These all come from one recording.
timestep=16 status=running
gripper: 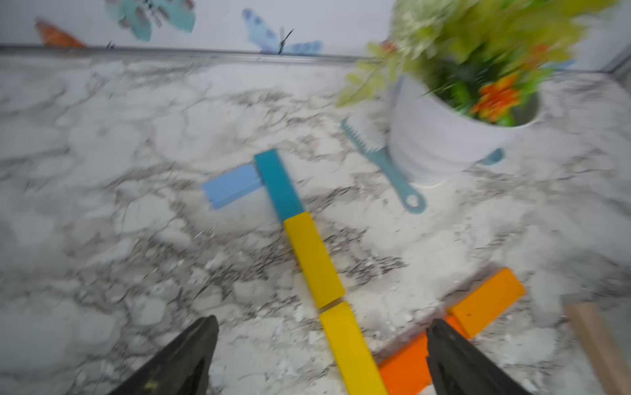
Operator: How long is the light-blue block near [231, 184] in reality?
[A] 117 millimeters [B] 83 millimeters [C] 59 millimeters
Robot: C
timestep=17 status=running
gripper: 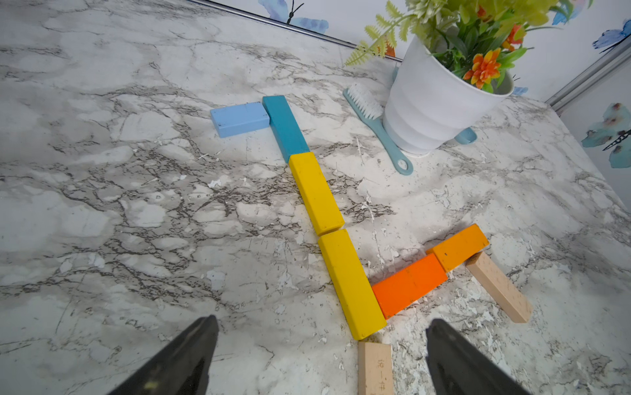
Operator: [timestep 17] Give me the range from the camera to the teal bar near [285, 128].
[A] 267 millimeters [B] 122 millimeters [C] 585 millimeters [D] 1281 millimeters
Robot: A
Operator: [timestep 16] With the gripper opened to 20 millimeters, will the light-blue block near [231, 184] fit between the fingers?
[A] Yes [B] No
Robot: B
